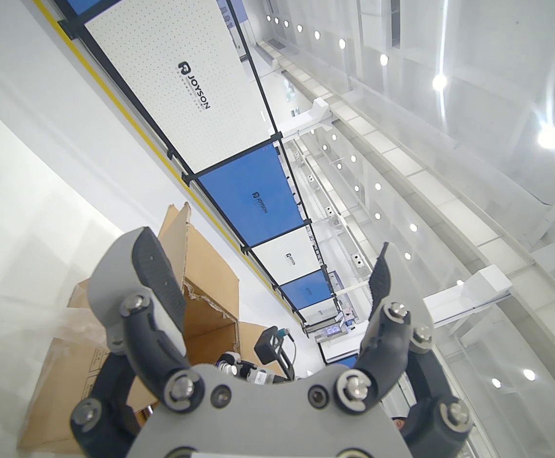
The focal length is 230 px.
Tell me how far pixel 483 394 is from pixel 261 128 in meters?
7.825

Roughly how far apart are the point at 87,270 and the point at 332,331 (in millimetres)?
6563

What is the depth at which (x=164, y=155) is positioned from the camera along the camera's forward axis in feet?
7.417

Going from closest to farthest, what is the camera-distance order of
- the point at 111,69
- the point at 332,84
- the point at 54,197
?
the point at 54,197 → the point at 111,69 → the point at 332,84

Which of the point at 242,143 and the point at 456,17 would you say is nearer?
the point at 242,143

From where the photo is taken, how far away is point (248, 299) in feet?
9.967

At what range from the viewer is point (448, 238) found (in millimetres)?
5592

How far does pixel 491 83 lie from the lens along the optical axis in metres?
3.828

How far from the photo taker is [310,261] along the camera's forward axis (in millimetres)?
4153

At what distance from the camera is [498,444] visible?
4617 millimetres

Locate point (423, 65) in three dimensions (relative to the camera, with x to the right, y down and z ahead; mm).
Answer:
(3130, -3514, 4870)

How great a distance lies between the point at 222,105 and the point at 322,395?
8.003ft

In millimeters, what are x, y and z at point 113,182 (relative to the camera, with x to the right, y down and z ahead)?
(-1087, -309, 1474)

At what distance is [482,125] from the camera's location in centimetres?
440.6

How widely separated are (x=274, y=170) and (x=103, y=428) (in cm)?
278.7

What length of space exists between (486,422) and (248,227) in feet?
23.860

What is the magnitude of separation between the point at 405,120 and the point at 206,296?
7.244 metres

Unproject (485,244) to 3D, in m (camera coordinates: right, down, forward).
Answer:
(4.451, 0.337, 4.854)

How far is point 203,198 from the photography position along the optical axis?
282.3cm

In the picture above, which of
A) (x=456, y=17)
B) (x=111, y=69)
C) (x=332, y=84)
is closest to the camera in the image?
(x=111, y=69)

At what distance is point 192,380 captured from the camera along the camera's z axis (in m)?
0.059

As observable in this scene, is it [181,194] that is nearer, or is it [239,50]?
[239,50]

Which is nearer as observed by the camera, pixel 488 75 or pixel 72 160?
pixel 72 160
